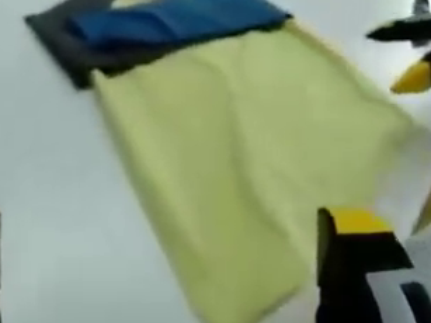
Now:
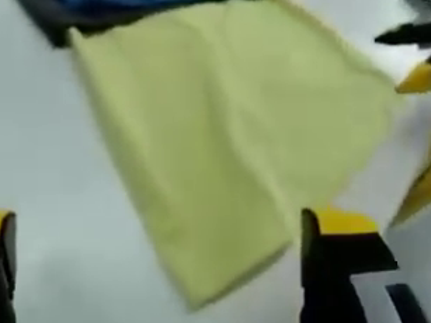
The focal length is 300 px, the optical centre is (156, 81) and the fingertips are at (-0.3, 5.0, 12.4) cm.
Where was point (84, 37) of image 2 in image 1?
[107, 78]
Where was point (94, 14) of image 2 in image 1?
[115, 52]
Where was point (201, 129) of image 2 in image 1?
[224, 174]
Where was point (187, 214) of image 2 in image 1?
[212, 257]
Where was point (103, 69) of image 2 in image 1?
[127, 113]
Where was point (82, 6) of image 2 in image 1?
[102, 43]
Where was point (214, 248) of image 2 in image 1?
[237, 286]
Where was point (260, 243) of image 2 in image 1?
[280, 282]
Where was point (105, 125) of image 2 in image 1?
[132, 172]
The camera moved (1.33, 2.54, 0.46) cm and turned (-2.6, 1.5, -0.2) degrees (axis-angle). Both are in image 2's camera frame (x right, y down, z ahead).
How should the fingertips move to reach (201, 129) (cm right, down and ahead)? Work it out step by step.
Same point in image 1: (224, 174)
Lens distortion: too large to triangulate
Depth ≈ 21.6 cm
Right of the camera = (x - centre x) * depth / focal length = (201 - 156) * 21.6 / 300 = 3.2 cm
Down from the camera = (y - centre y) * depth / focal length = (129 - 81) * 21.6 / 300 = 3.5 cm
From the fingertips = (right, down, depth) - fingertips = (3.2, 3.5, 21.6) - (-0.3, 5.0, 12.4) = (3.5, -1.5, 9.2) cm
Between the fingers? no
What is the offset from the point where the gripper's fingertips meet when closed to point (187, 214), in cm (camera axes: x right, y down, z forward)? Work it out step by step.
Same point in image 1: (212, 257)
Lens distortion: too large to triangulate
Depth ≈ 16.9 cm
Right of the camera ≈ 1.9 cm
Down from the camera ≈ 8.0 cm
From the fingertips = (right, down, depth) - fingertips = (1.9, 8.0, 16.9) - (-0.3, 5.0, 12.4) = (2.2, 3.0, 4.5) cm
Between the fingers? no
